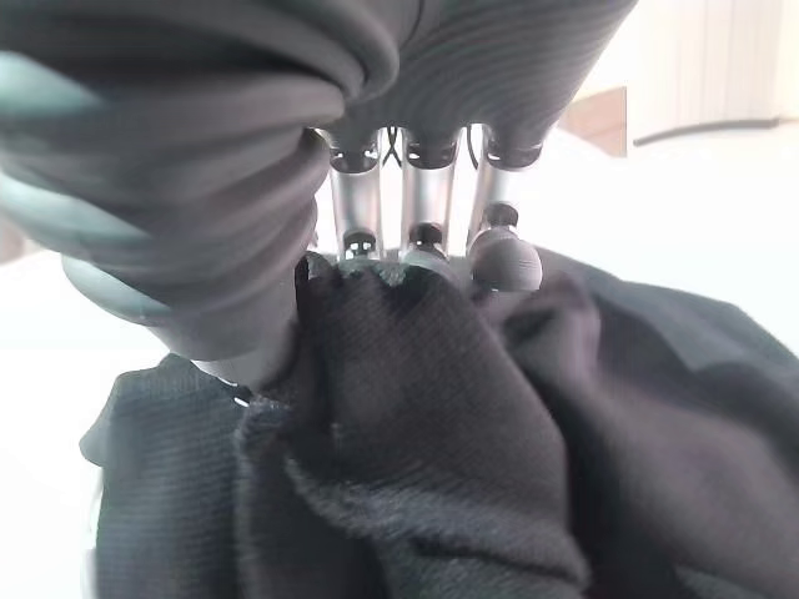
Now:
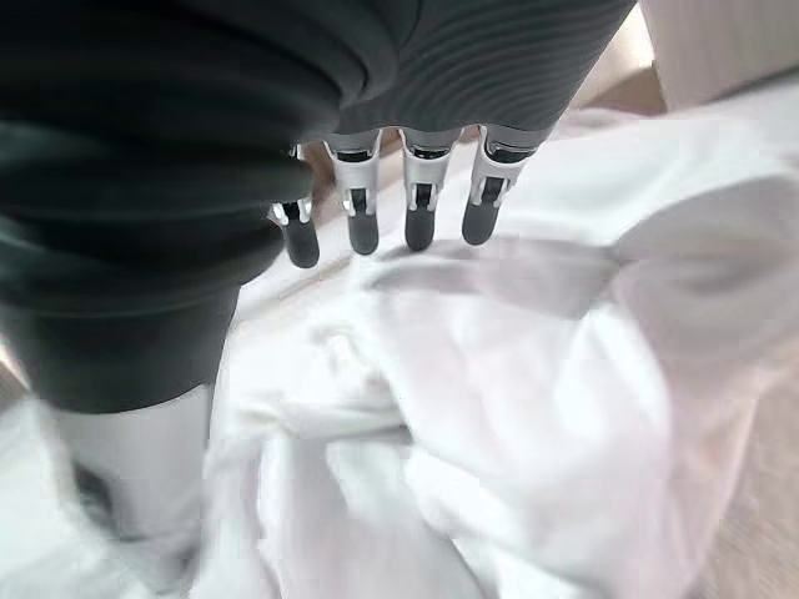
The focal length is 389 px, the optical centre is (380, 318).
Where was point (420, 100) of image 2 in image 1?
on the gripper
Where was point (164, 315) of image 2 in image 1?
on the gripper
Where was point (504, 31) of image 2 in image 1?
on the gripper
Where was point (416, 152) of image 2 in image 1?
on the gripper
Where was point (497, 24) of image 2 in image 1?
on the gripper
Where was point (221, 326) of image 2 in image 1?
on the gripper
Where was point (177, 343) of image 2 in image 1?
on the gripper
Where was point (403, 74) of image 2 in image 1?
on the gripper
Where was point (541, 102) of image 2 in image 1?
on the gripper
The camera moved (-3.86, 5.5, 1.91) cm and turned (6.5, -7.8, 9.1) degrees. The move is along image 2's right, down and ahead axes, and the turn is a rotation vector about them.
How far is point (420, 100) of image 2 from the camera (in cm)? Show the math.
In image 1: it moves with the camera, so can't triangulate
Depth ≈ 9.0 cm
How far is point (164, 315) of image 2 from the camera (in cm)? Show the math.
In image 1: it moves with the camera, so can't triangulate
Depth ≈ 5.7 cm
